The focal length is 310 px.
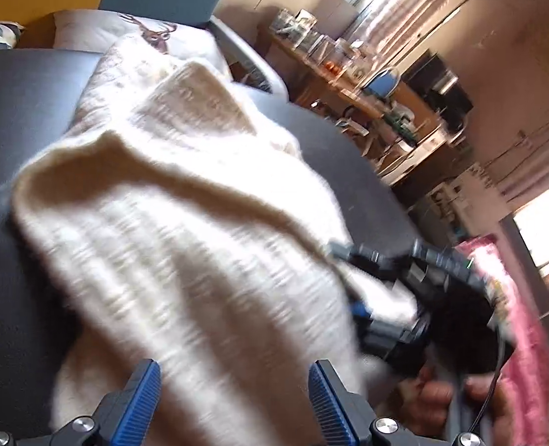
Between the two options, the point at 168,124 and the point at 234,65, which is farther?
the point at 234,65

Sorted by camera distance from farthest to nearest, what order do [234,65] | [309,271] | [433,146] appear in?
[433,146] → [234,65] → [309,271]

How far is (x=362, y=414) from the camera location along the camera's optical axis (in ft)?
0.252

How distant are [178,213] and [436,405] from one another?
8.42 inches

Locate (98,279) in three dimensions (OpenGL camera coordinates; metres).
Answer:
(-0.096, -0.028, -0.144)

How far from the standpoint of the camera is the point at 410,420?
0.558 ft

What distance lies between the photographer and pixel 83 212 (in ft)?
0.563

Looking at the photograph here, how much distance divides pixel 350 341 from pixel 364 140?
1.742 meters

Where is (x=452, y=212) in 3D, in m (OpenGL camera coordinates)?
(1.585, 0.170, -2.381)

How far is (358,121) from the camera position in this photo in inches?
57.90

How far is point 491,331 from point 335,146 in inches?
20.78

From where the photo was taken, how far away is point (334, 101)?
1.441 meters

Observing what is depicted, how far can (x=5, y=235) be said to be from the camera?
147 millimetres

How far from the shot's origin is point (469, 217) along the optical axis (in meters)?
2.308

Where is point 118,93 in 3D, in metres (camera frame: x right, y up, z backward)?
(-0.137, 0.129, -0.240)

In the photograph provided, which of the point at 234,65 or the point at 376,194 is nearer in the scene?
the point at 376,194

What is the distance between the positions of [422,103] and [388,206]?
5.769 feet

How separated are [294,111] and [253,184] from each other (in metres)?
0.454

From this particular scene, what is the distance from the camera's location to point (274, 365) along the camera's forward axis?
0.172m

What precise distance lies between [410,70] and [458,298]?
7.728ft

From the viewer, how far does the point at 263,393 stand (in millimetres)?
166

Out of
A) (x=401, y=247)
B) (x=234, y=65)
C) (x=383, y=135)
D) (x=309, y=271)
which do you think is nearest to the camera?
(x=309, y=271)
